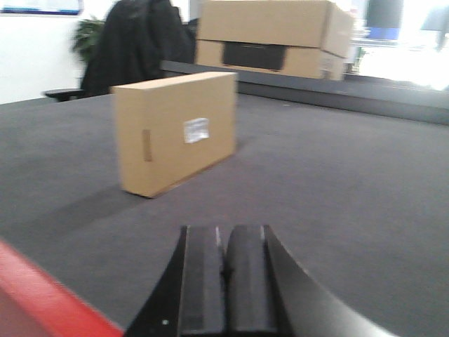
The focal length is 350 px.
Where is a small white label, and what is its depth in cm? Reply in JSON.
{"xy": [196, 129], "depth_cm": 51.5}
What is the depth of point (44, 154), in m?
0.616
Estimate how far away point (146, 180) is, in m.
0.458
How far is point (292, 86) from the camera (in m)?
1.014
